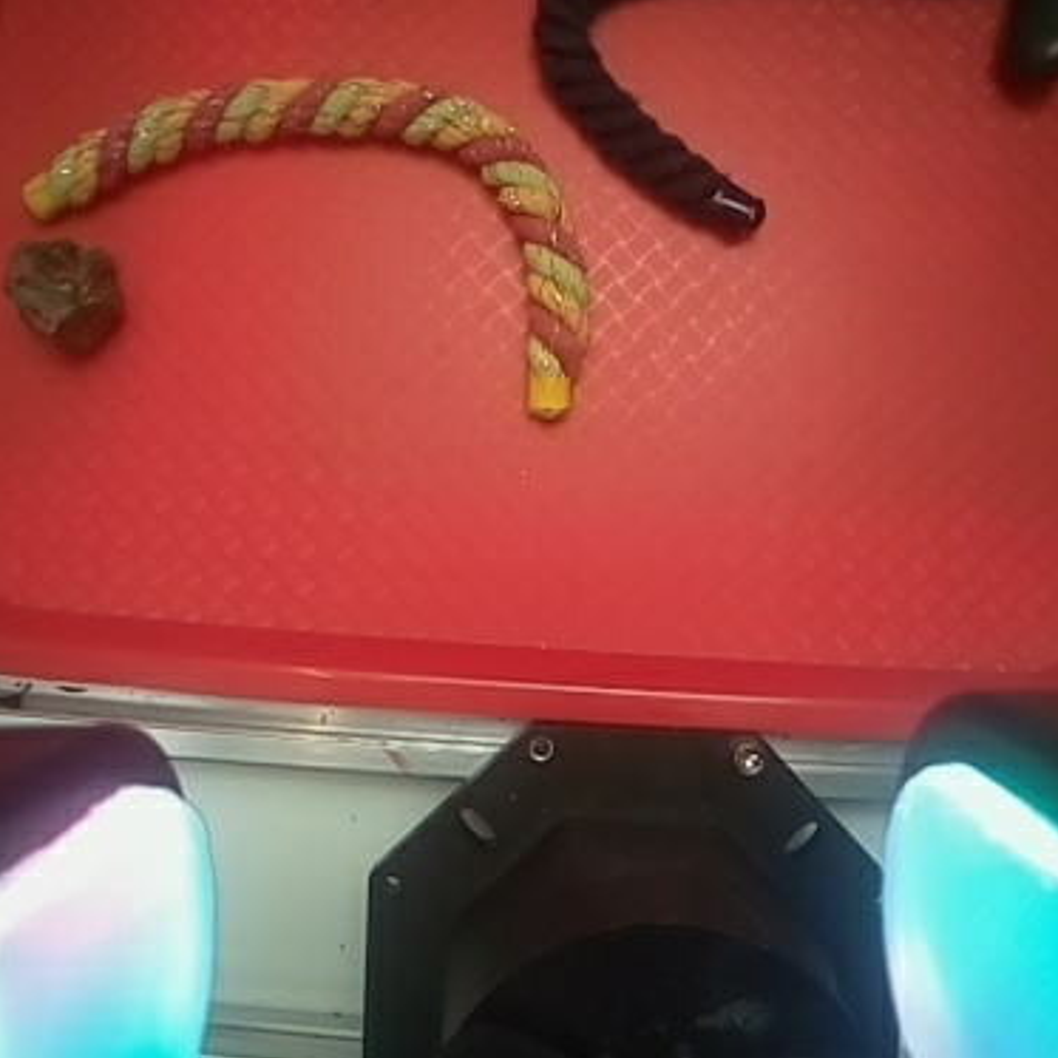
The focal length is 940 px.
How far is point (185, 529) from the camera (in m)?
0.291
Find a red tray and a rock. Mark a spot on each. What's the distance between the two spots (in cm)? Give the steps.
Red tray: at (509, 565), depth: about 28.7 cm
Rock: at (63, 293), depth: about 27.1 cm
Offset in the image plane: about 15.4 cm
Depth offset = 28.7 - 27.1 = 1.6 cm
Distance = sqrt(offset in the image plane^2 + depth offset^2) = sqrt(15.4^2 + 1.6^2) = 15.5 cm
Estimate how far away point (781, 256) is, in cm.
29.3
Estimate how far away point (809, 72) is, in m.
0.297
